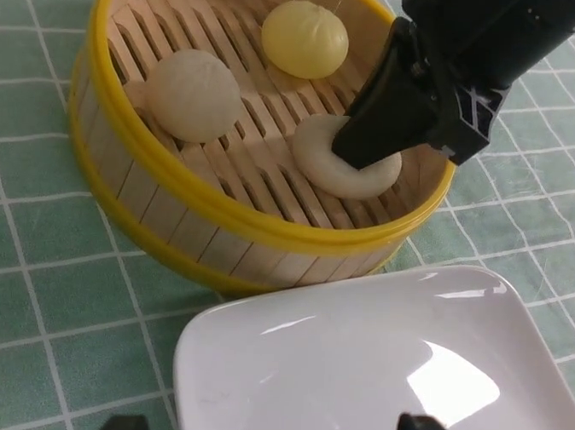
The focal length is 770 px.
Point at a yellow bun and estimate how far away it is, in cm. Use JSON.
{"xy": [305, 38], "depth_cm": 46.8}
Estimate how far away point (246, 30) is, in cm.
50.4
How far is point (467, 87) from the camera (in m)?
0.354
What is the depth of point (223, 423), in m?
0.374
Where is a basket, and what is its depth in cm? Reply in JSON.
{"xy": [215, 202], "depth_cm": 36.8}
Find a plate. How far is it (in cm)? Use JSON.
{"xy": [310, 362], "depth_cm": 41.2}
